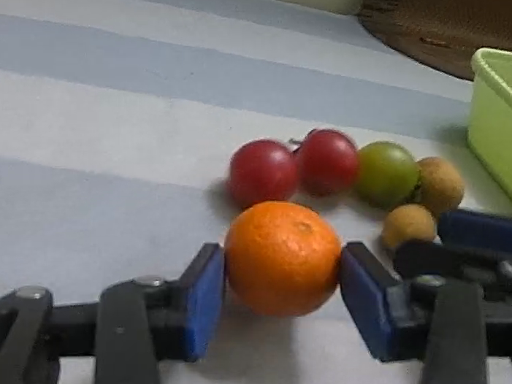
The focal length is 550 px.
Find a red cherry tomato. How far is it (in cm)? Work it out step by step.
Pixel: (262, 169)
Endpoints: (227, 178), (296, 164)
Apparent span = √((296 − 227)² + (178 − 164)²) = 70 px
True span ≈ 2.7 cm
Distance from the camera = focal length × true span / apparent span = 550 × 2.7 / 70 = 21.2 cm
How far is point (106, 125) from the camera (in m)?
0.227
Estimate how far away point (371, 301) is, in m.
0.118
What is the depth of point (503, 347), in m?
0.095
